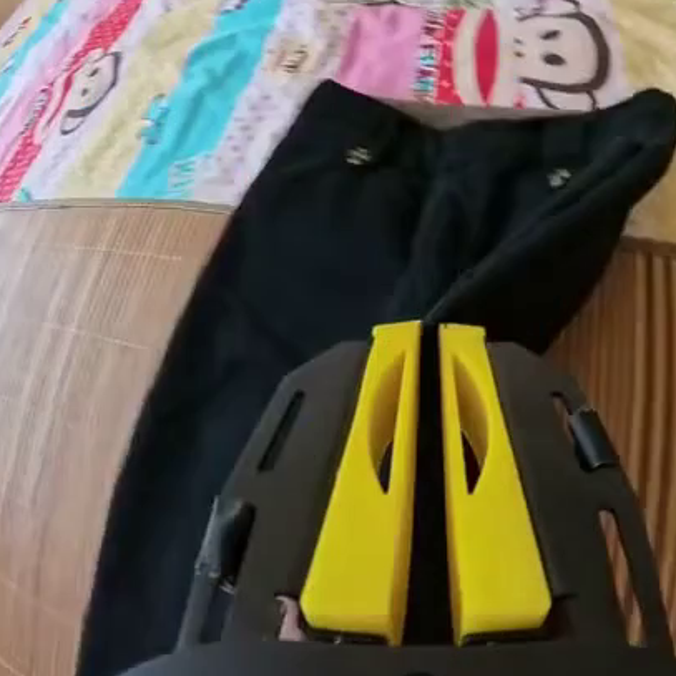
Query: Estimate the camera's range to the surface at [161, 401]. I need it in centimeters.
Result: I'd estimate 43.6 centimeters.
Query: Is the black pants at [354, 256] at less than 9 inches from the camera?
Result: no
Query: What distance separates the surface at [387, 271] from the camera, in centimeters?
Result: That's 40.7 centimeters.
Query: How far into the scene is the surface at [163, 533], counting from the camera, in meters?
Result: Roughly 0.394 meters.
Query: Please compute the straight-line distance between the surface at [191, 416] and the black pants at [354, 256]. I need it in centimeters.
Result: Around 20.9 centimeters, point to point.
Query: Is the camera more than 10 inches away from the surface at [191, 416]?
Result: yes
